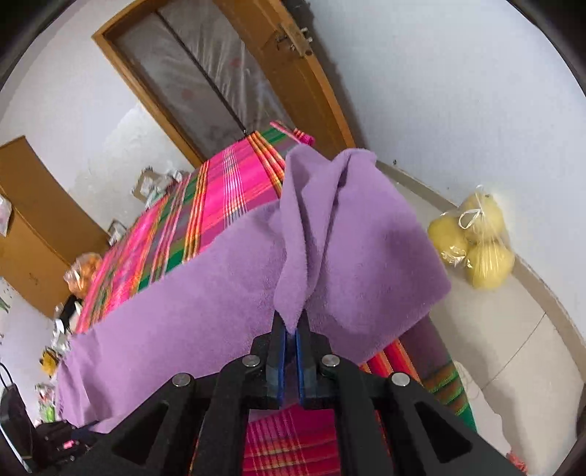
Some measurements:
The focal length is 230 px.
nearer the camera? the spot at (258, 382) or the spot at (322, 74)
=> The spot at (258, 382).
is the spot at (142, 158) further away than 3 m from cam
=> No.
Which of the spot at (257, 109) and the spot at (476, 203) is at the greater distance from the camera?
=> The spot at (257, 109).
what's the real distance the spot at (97, 230) to the spot at (258, 382)
=> Around 2.02 m.
Tell me the distance between the camera and the spot at (188, 146).
=> Around 1.32 m.
Where along the depth axis is the spot at (97, 230), counting from the camera?
=> Around 1.32 m.
